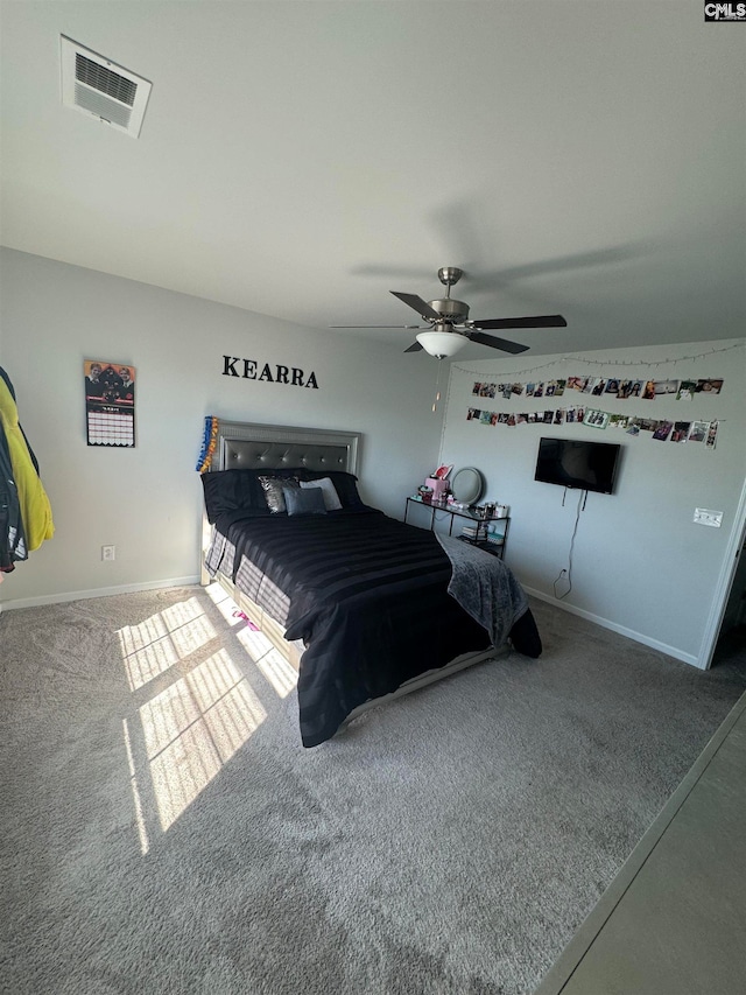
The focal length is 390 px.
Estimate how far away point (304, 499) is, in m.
3.39
